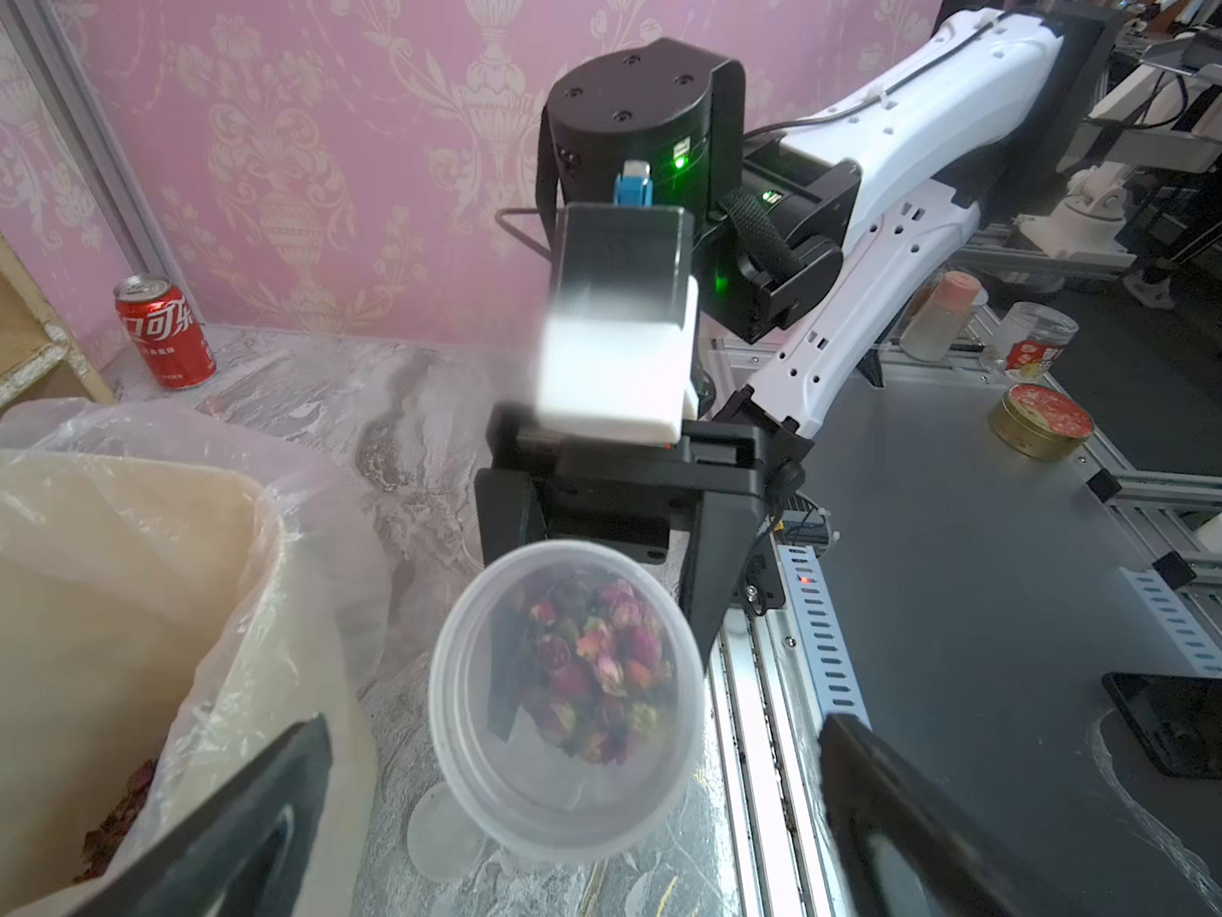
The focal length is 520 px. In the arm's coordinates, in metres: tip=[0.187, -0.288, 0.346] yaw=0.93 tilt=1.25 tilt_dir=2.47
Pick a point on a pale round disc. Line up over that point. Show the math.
Pale round disc: pixel (440, 827)
Where the gripper would land: below the image
Offset right in the image ≈ -0.071 m
Offset up in the image ≈ 0.047 m
Image right, in the arm's axes = (cos(yaw), sin(yaw)) = (cos(0.93), sin(0.93)) = (0.598, 0.802)
Image up, in the arm's axes = (-sin(yaw), cos(yaw)) = (-0.802, 0.598)
Move = offset right * image right + offset up * image up = -0.071 * (0.598, 0.802) + 0.047 * (-0.802, 0.598) = (-0.080, -0.029) m
Goal = tip + move = (0.187, -0.288) + (-0.080, -0.029) = (0.107, -0.317) m
Distance to move = sqrt((-0.080)^2 + (-0.029)^2) = 0.085 m
Lined up before the move (within 0.02 m)? 0.085 >= 0.02, so no
